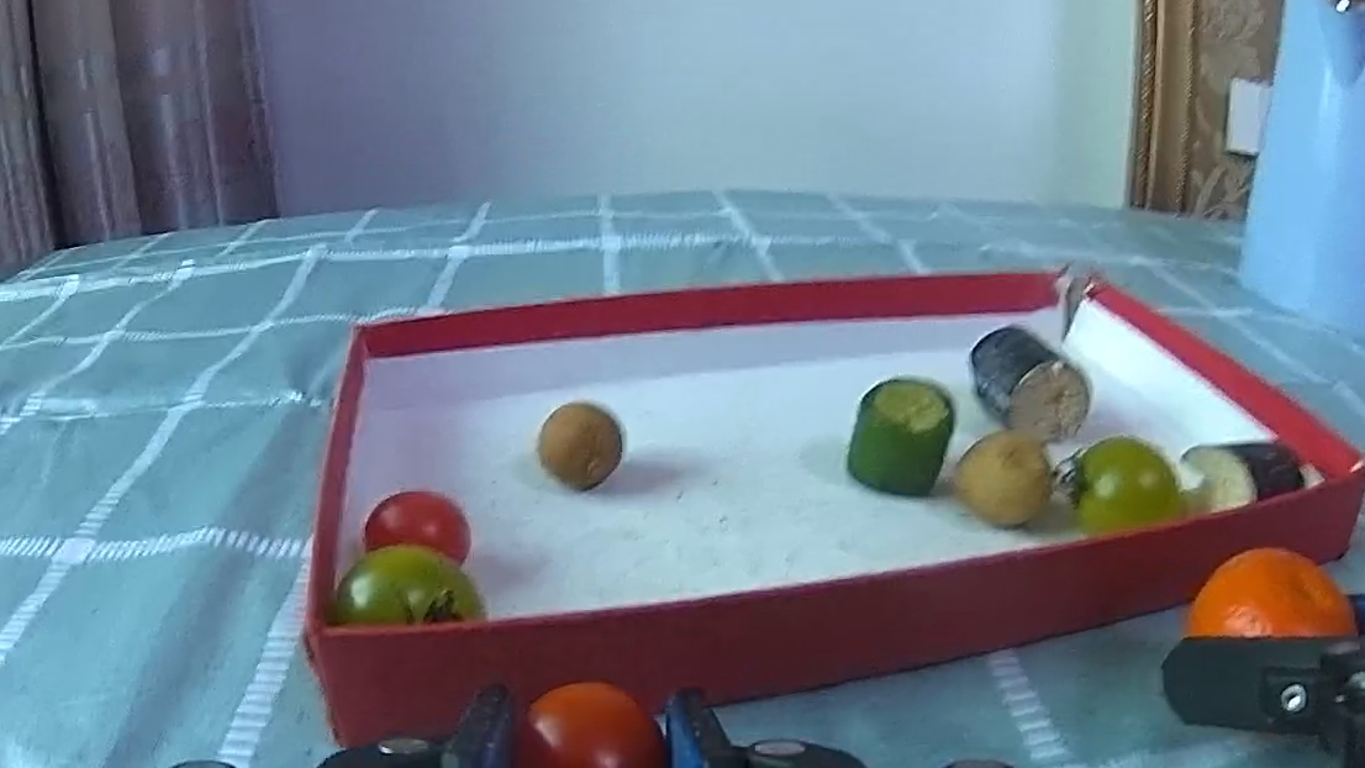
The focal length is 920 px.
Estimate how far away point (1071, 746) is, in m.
0.184
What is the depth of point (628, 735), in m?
0.141
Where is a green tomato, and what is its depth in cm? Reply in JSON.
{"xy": [406, 584], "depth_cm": 19.3}
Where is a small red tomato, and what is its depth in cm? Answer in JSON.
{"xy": [406, 517], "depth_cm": 23.9}
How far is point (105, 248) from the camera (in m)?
0.675
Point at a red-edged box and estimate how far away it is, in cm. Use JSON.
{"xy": [728, 562], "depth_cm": 25.1}
